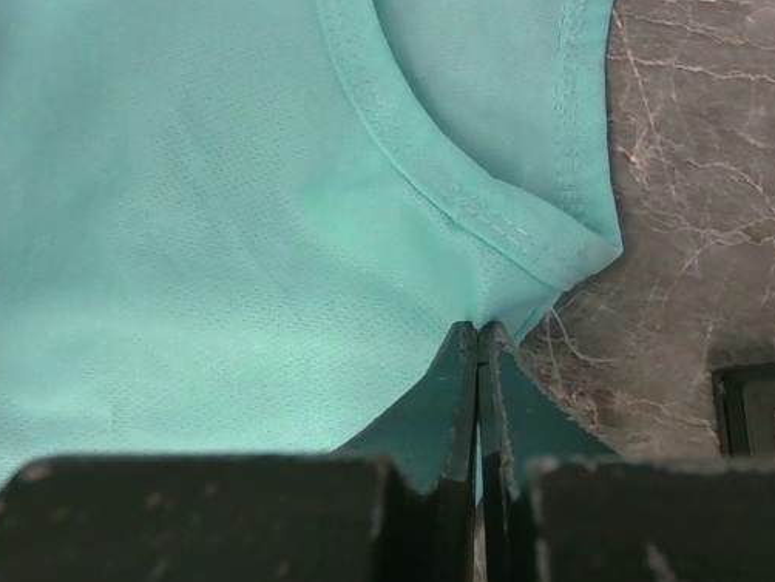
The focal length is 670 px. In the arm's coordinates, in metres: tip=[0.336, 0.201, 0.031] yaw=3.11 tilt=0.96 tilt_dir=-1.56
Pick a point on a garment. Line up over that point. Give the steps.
Garment: pixel (255, 119)
Where the gripper would land: (482, 332)
Gap right in the picture ≈ -0.056 m
Gap up in the picture ≈ 0.052 m
Picture right, in the arm's axes = (cos(yaw), sin(yaw)) = (cos(3.11), sin(3.11)) = (-1.000, 0.032)
Picture up, in the arm's axes = (-sin(yaw), cos(yaw)) = (-0.032, -1.000)
Move = gap right * picture right + gap up * picture up = -0.056 * (-1.000, 0.032) + 0.052 * (-0.032, -1.000) = (0.054, -0.054) m
New position = tip + move = (0.336, 0.201) + (0.054, -0.054) = (0.390, 0.147) m
Distance to move = sqrt(0.054^2 + (-0.054)^2) = 0.076 m
Lined up already (within 0.02 m)? 0.076 >= 0.02, so no
